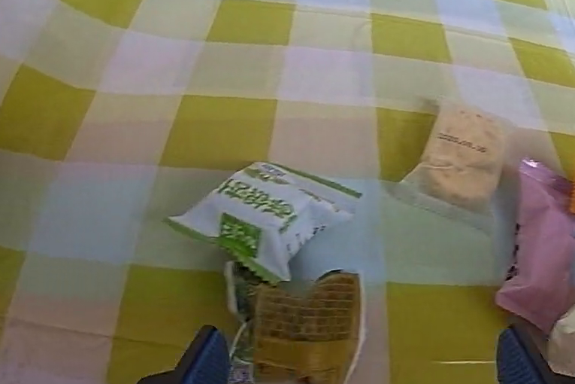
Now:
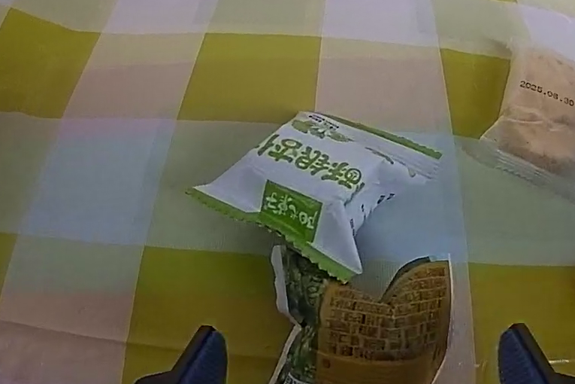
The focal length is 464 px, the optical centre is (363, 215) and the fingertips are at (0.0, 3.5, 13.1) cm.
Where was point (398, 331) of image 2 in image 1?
[311, 319]
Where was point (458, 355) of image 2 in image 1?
[372, 351]
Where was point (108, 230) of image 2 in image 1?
[100, 250]
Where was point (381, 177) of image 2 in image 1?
[312, 212]
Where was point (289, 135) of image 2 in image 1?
[241, 179]
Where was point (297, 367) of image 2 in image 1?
[240, 350]
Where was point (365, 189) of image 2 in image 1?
[299, 220]
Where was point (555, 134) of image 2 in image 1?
[465, 176]
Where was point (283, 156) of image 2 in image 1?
[235, 195]
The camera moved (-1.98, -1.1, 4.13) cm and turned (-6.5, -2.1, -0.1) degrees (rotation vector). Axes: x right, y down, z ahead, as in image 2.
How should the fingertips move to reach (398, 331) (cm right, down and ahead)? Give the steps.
In image 1: (311, 319)
Lens distortion: small
Without the rotation = (311, 319) rotated by (6.5, 2.1, 0.1) degrees = (329, 265)
Disparity in x = 329 - 398 = -69 px
Pixels from centre = 329 - 363 = -34 px
Depth = (focal length * move right - pixels from centre * move ahead) / disparity = (464 * (-1.98) - (-34) * 4.13) / (-69) = (-918.72 - (-140.42)) / (-69) = -778.3 / (-69) = 11.3 cm
Right of the camera = (x - centre x) * depth / focal length = (398 - 363) * 11.3 / 464 = 0.9 cm
Down from the camera = (y - centre y) * depth / focal length = (331 - 215) * 11.3 / 464 = 2.8 cm
From the fingertips = (right, down, depth) - fingertips = (0.9, 2.8, 11.3) - (0.0, 3.5, 13.1) = (0.9, -0.7, -1.8) cm
Would closing now pinch that exact spot? maybe
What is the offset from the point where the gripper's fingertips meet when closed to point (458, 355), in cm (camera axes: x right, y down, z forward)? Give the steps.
In image 1: (372, 351)
Lens distortion: small
Without the rotation = (372, 351) rotated by (6.5, 2.1, 0.1) degrees = (388, 296)
Disparity in x = 388 - 458 = -70 px
Pixels from centre = 388 - 363 = 25 px
Depth = (focal length * move right - pixels from centre * move ahead) / disparity = (464 * (-1.98) - 25 * 4.13) / (-70) = (-918.72 - 103.25) / (-70) = -1021.97 / (-70) = 14.6 cm
Right of the camera: about 3.1 cm
Down from the camera: about 4.6 cm
From the fingertips = (right, down, depth) - fingertips = (3.1, 4.6, 14.6) - (0.0, 3.5, 13.1) = (3.1, 1.1, 1.5) cm
Would closing now pinch that exact spot? maybe
